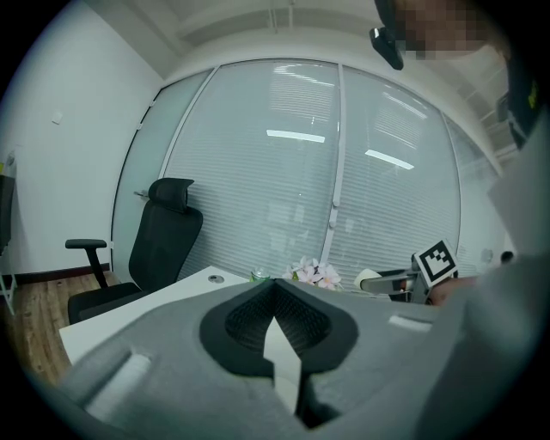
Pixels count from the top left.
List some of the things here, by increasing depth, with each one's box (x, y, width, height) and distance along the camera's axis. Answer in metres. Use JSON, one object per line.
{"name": "pink flower", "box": [317, 265, 24, 25], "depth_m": 0.317}
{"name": "pink flower", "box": [296, 266, 26, 19], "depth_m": 0.324}
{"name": "pink flower", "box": [292, 256, 20, 16], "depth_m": 0.388}

